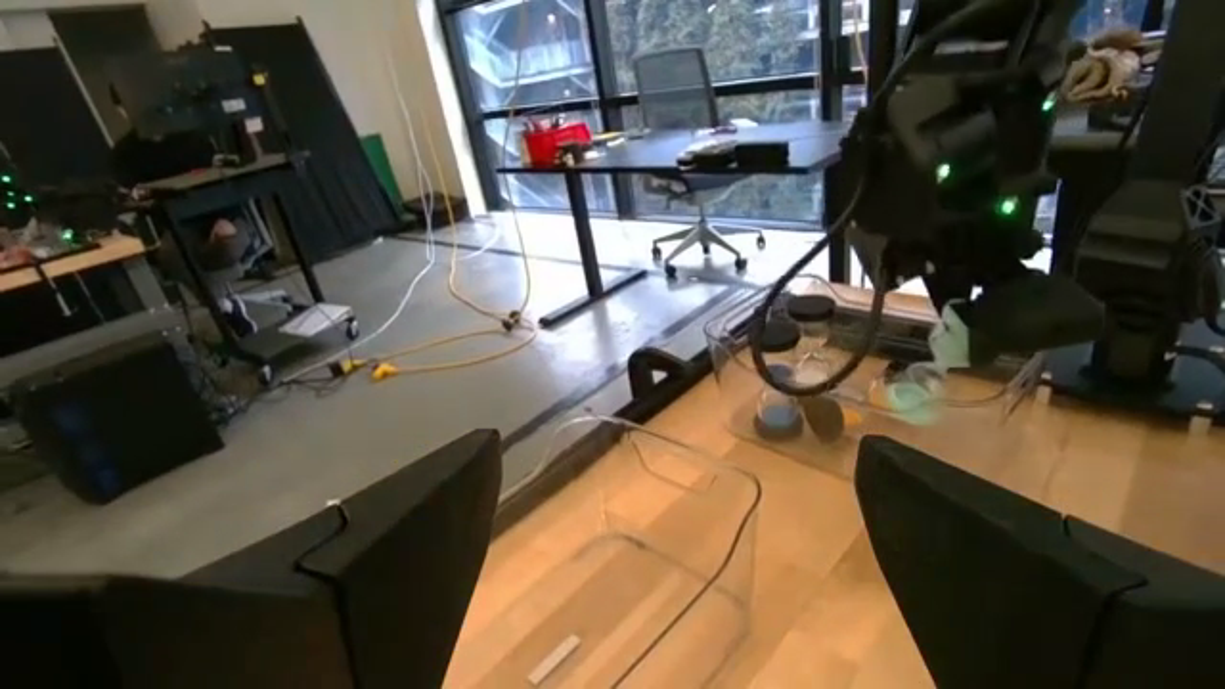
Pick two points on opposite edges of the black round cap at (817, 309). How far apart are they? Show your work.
Real span ≈ 4.3 cm
Edge pixels: (787, 309), (835, 309)
Span in the image = 835 − 787 = 48 px
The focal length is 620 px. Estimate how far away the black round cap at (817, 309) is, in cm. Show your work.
Distance = focal length × real span ÷ span in the image = 620 × 4.3 ÷ 48 = 55.5 cm
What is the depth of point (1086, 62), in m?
1.003
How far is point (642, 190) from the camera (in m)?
4.439
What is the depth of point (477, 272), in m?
4.193
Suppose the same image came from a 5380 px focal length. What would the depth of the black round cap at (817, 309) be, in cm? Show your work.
Distance = focal length × real span ÷ span in the image = 5380 × 4.3 ÷ 48 = 482.0 cm
